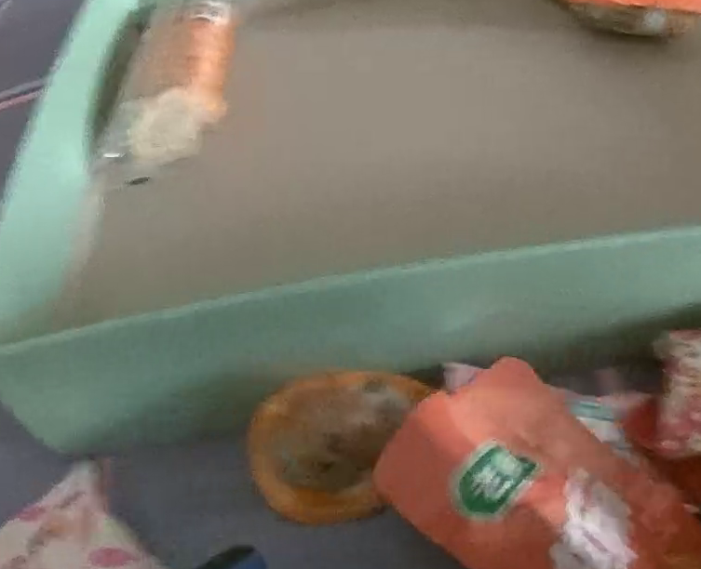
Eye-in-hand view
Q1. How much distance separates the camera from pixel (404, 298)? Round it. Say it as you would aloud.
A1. six inches

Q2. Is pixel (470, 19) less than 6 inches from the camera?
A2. no

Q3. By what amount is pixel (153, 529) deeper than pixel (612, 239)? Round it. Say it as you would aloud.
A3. one inch

